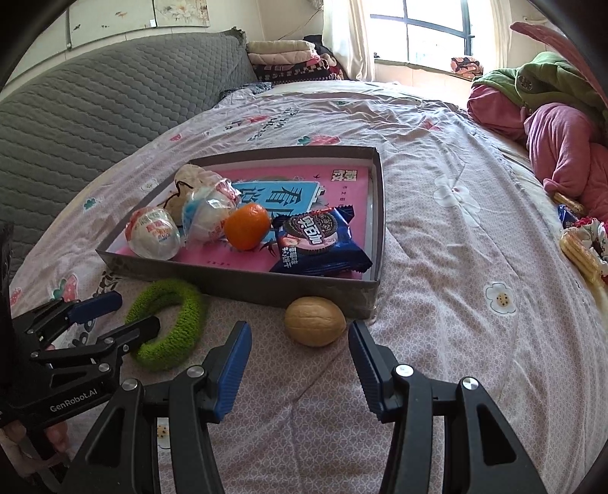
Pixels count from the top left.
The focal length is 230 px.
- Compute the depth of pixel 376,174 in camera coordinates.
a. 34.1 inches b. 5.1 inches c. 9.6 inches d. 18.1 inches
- c
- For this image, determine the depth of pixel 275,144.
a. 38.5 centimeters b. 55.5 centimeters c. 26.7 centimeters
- a
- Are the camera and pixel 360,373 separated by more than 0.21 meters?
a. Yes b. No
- b
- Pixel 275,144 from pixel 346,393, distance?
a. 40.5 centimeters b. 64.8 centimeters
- a
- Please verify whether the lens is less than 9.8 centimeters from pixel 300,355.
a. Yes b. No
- b
